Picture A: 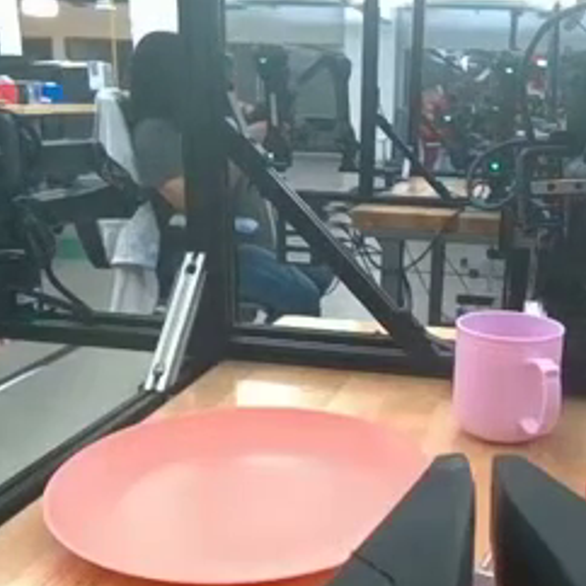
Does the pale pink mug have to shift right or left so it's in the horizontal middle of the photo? left
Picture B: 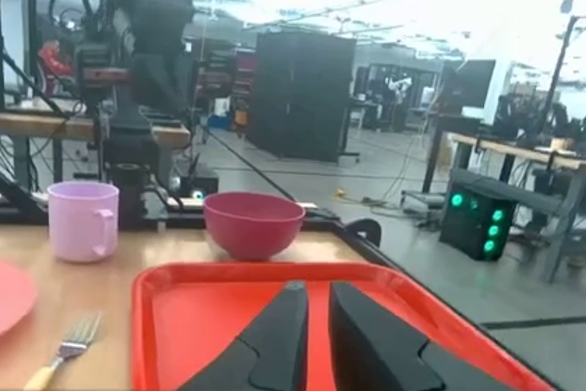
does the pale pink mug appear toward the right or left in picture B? left
